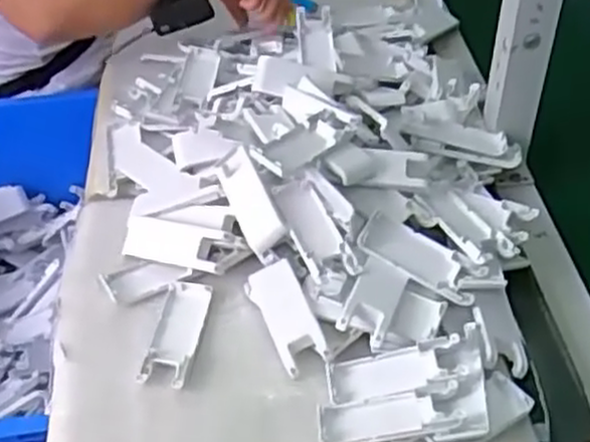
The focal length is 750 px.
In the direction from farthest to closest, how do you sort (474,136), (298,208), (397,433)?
(474,136) > (298,208) > (397,433)

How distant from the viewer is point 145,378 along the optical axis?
58.1cm

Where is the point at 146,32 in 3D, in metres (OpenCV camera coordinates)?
(-0.174, -0.220, 0.875)

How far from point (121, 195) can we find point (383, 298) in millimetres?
291

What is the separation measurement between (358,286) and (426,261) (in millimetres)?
62

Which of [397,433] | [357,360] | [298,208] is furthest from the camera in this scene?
[298,208]

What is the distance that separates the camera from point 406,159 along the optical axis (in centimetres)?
67.5

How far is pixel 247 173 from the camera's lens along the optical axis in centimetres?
68.1

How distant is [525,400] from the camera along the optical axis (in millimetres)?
562

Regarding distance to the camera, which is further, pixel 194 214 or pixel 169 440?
pixel 194 214

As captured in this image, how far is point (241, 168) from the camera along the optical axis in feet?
2.245

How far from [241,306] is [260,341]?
41 millimetres

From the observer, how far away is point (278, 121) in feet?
2.313

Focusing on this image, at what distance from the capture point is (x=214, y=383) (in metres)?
0.592

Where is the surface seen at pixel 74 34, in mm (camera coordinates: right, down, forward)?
(-247, -210, 838)

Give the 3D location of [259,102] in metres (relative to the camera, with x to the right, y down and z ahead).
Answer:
(-0.035, -0.118, 0.754)

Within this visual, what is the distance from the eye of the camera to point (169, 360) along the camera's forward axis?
601 mm

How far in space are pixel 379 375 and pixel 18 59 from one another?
72.2 cm

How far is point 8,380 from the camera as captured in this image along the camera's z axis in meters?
0.839

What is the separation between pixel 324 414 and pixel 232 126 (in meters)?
0.295

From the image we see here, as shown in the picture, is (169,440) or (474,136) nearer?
(169,440)

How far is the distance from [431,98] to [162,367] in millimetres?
398

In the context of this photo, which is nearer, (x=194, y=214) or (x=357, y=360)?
(x=357, y=360)
